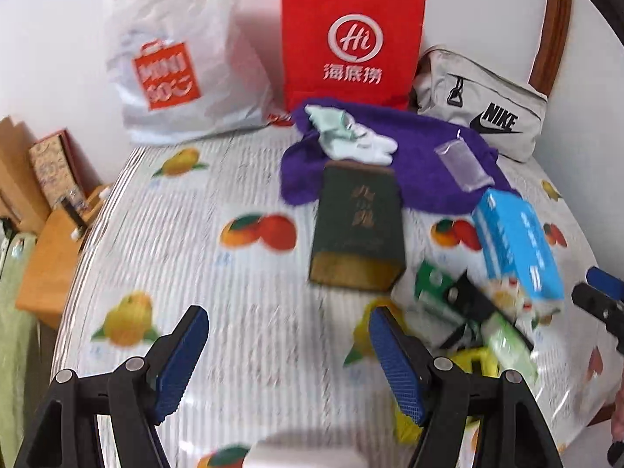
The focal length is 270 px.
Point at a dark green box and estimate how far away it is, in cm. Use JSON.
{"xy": [359, 233], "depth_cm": 21.4}
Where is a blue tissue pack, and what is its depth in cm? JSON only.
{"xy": [509, 227], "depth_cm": 22.8}
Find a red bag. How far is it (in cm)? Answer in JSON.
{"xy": [349, 29], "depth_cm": 30.5}
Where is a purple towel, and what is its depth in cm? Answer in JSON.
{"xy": [429, 188], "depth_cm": 28.8}
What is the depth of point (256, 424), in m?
0.18
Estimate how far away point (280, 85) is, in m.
0.44
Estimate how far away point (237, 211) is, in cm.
30.9
